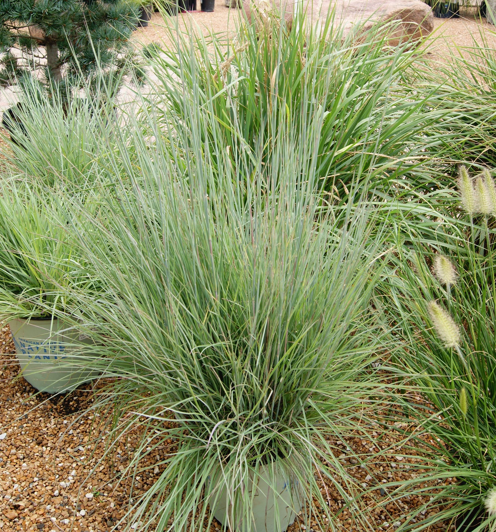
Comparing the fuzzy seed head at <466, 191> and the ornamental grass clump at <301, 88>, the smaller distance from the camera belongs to the fuzzy seed head.
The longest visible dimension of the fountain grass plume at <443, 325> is 0.1 meters.
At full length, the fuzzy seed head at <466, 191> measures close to 0.1 meters.
